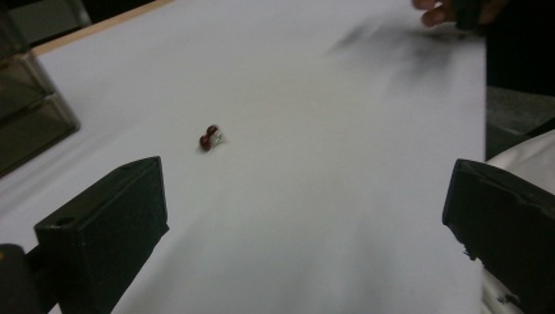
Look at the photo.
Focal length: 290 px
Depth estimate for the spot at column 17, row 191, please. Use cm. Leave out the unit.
19.7
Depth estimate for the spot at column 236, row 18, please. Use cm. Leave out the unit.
43.2
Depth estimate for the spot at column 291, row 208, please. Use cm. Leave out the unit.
18.3
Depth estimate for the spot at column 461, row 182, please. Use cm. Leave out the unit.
8.0
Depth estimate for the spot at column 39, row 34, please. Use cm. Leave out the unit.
133.6
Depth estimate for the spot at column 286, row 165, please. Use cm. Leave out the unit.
20.9
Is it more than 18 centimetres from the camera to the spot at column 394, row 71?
yes
